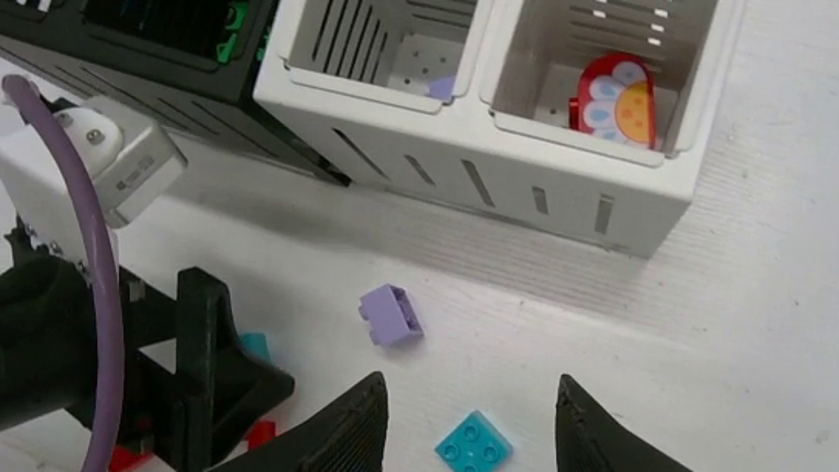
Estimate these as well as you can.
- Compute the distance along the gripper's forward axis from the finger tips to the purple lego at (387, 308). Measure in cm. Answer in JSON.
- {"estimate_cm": 14.3}
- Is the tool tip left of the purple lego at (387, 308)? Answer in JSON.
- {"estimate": false}
